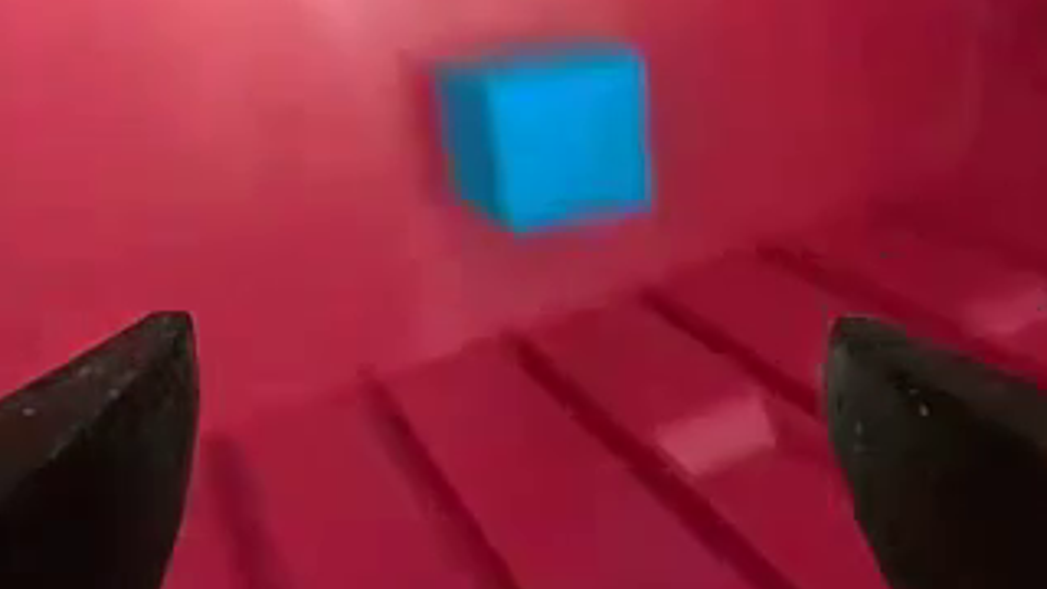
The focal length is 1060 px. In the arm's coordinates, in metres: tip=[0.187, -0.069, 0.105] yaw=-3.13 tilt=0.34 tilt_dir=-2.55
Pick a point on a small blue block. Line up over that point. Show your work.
Small blue block: at (544, 112)
Where the gripper would land: (316, 188)
Offset right in the image ≈ 0.034 m
Offset up in the image ≈ 0.018 m
Image right, in the arm's axes = (cos(yaw), sin(yaw)) = (cos(-3.13), sin(-3.13)) = (-1.000, -0.012)
Image up, in the arm's axes = (-sin(yaw), cos(yaw)) = (0.012, -1.000)
Move = offset right × image right + offset up × image up = 0.034 × (-1.000, -0.012) + 0.018 × (0.012, -1.000) = (-0.034, -0.018) m
New position = tip + move = (0.187, -0.069) + (-0.034, -0.018) = (0.153, -0.087) m
Distance to move = √((-0.034)² + (-0.018)²) = 0.038 m
Lined up to begin with (within 0.02 m)? 0.038 ≥ 0.02, so no
